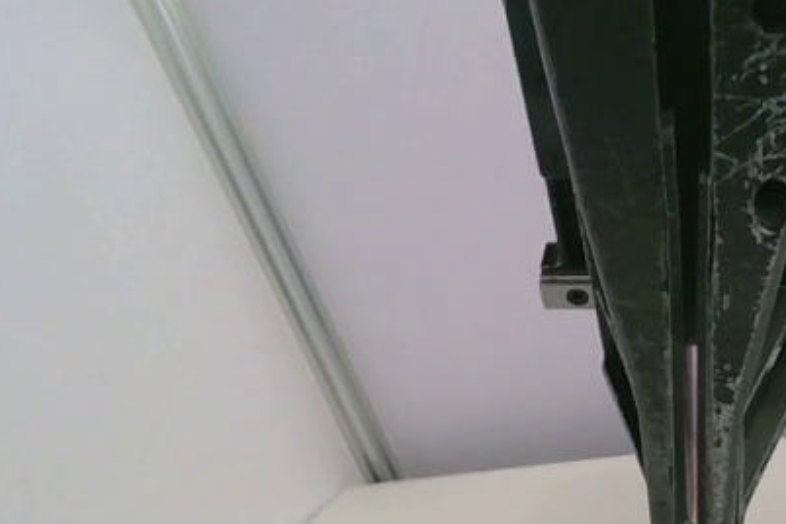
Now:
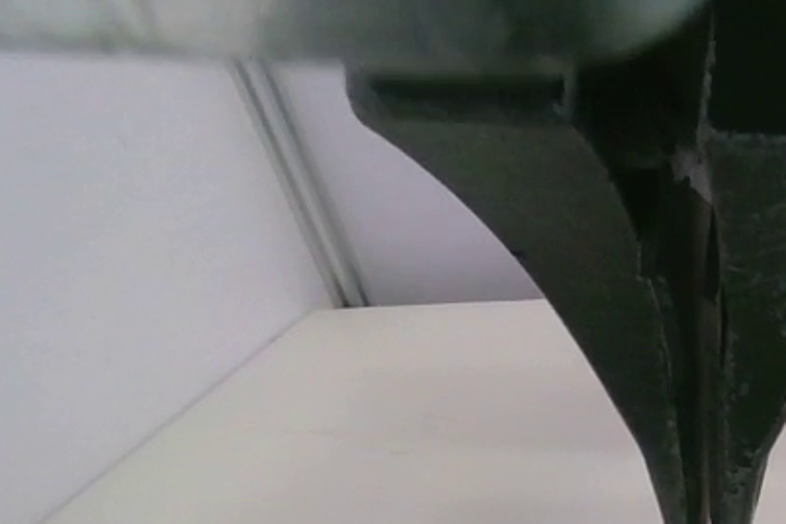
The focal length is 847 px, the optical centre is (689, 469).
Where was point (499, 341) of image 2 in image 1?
[518, 504]
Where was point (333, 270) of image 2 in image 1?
[364, 450]
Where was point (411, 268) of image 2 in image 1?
[435, 441]
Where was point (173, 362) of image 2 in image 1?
out of view
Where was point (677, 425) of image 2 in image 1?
moved
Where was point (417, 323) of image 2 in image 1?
[442, 492]
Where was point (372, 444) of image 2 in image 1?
out of view
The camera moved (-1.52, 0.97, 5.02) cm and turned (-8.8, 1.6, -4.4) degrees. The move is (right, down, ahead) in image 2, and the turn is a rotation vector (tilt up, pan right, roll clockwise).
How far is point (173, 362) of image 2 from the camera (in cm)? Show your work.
Match in image 1: out of view, so can't triangulate
Estimated depth ≈ 72.4 cm
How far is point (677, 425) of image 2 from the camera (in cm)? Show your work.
Match in image 1: it moved, so can't triangulate
Estimated depth ≈ 13.2 cm
